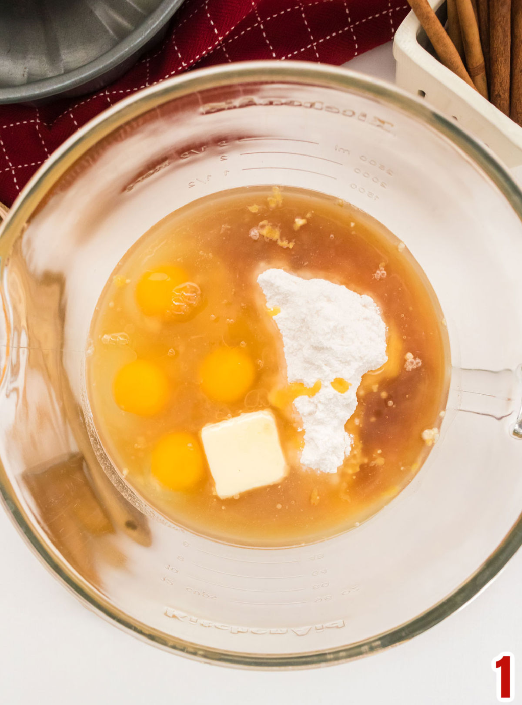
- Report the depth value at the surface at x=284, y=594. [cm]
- Approx. 39.3 centimeters.
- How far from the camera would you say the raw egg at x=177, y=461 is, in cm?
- Approx. 40.3 centimeters.
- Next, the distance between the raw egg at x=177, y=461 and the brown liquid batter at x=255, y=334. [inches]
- Approx. 3.2 inches.
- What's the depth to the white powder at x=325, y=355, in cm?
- Approx. 37.1 centimeters.
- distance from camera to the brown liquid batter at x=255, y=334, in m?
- Approx. 0.400 meters.
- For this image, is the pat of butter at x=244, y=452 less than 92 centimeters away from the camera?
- Yes.
